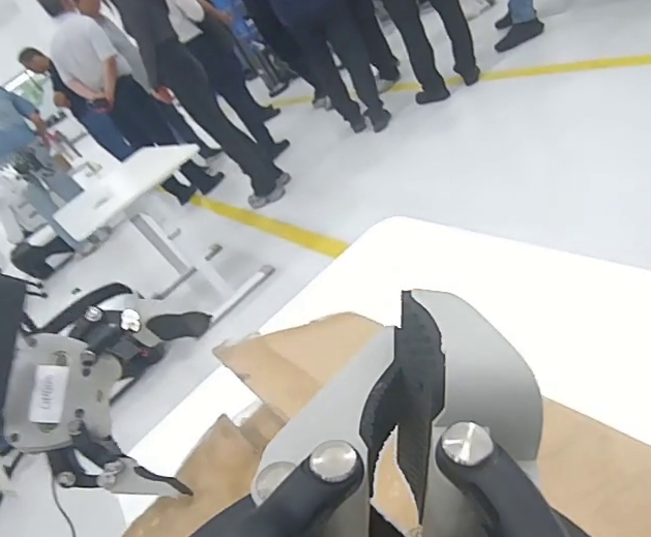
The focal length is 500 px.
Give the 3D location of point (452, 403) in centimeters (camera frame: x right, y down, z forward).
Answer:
(2.3, 2.6, 9.1)

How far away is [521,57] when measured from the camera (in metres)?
2.921

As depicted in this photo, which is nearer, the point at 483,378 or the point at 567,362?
the point at 483,378

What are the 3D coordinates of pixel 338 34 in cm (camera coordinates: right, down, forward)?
(5.5, -123.1, 279.0)

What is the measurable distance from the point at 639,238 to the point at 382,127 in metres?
1.967

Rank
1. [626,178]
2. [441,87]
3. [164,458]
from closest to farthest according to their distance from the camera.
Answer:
[164,458] < [626,178] < [441,87]

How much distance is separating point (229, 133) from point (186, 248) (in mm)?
964

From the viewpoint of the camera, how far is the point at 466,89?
294.4cm

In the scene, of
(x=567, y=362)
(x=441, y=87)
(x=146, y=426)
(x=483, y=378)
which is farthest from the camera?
(x=441, y=87)

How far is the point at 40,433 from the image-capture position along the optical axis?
0.318 metres

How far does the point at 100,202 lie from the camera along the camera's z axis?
2.336 meters

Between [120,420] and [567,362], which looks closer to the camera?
[567,362]

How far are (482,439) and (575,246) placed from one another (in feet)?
5.270

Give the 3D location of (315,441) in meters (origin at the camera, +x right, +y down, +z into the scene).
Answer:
(-0.003, 0.032, 0.091)

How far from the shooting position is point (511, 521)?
6.6 cm

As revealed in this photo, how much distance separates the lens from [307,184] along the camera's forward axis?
3.028m

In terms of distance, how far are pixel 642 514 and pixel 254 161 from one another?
3084mm

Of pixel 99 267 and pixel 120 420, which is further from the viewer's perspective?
pixel 99 267

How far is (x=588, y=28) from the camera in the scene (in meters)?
2.768

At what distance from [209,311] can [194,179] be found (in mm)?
1929

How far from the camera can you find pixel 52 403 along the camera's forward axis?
0.323 meters

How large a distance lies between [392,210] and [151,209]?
1052mm

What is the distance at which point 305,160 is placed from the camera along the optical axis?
11.068 ft
